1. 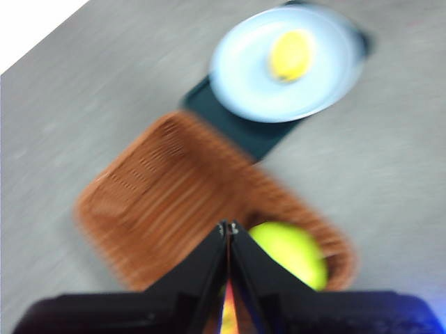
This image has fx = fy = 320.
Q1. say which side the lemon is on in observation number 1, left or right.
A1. right

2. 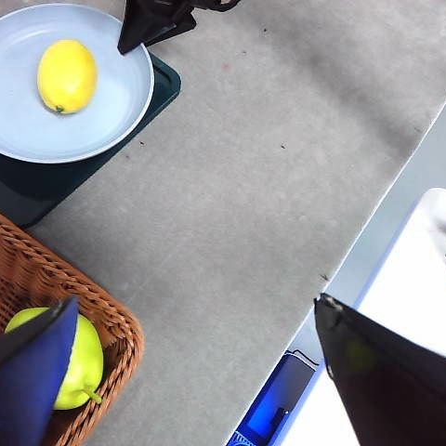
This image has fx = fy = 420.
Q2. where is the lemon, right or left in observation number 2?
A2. left

